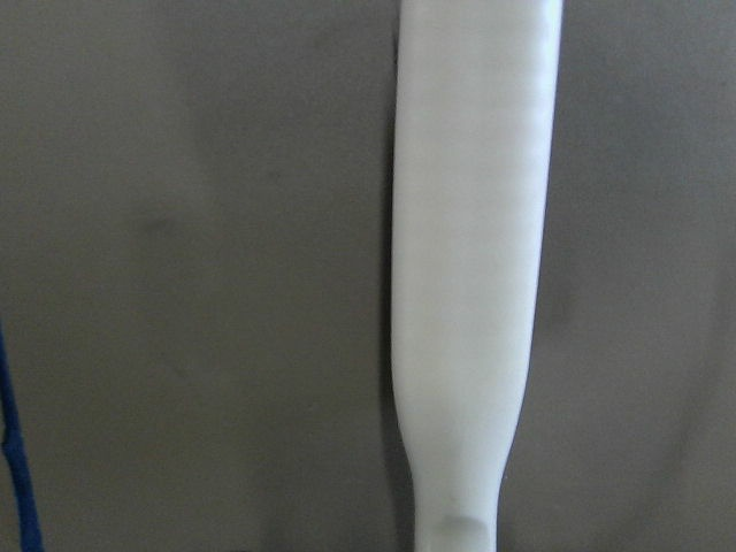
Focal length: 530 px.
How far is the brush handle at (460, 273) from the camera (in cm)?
19.5
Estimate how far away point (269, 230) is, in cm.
23.3
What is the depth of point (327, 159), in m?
0.227
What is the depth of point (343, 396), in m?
0.243
